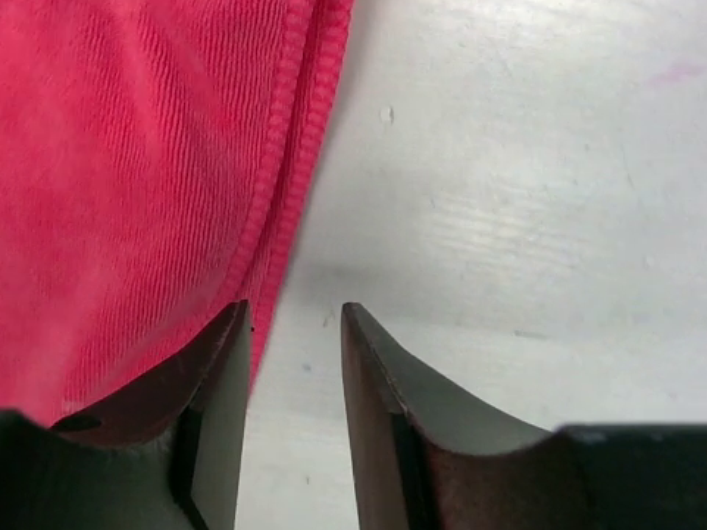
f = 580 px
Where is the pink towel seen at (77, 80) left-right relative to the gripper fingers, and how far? 5.9 cm left
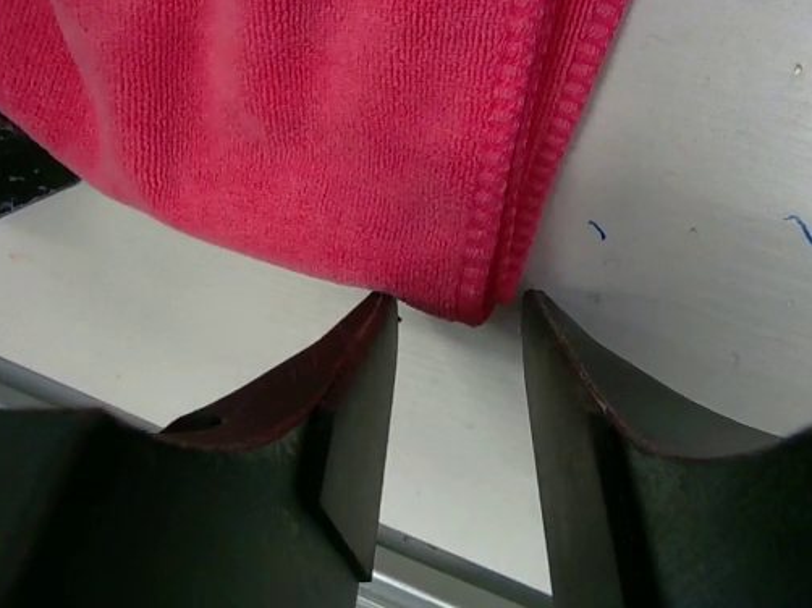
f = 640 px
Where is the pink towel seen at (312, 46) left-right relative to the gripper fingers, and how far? 2.9 cm left
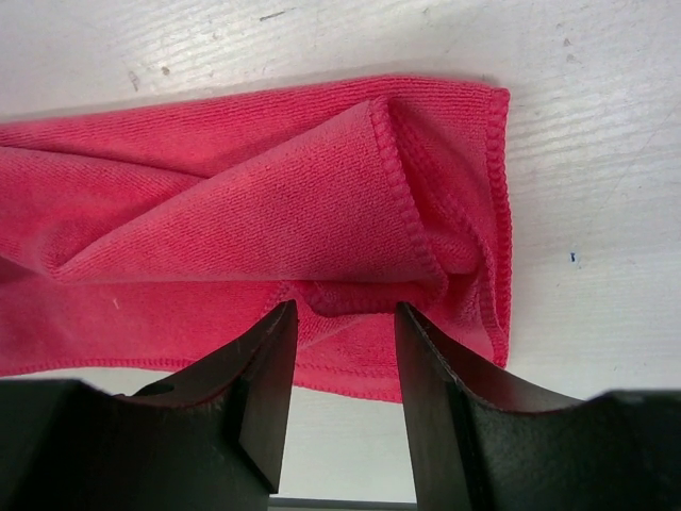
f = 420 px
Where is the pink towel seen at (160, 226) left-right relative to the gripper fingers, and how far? 6.6 cm left
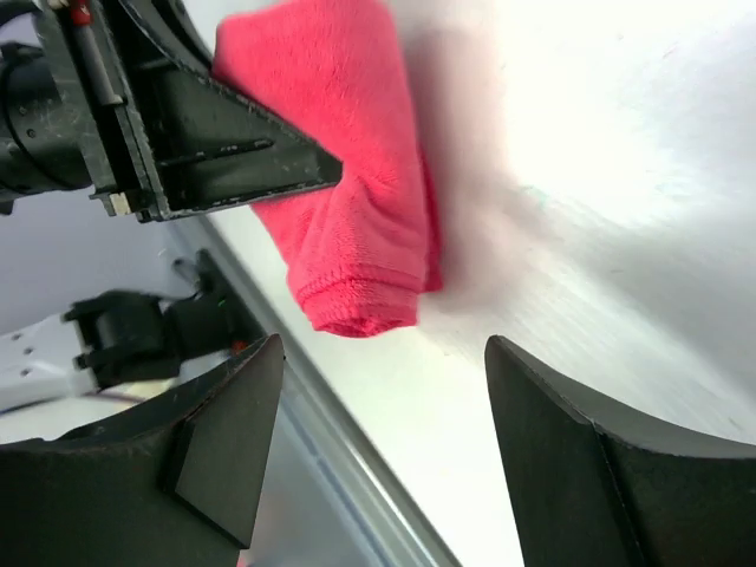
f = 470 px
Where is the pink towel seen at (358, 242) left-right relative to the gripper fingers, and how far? 1.0 cm left
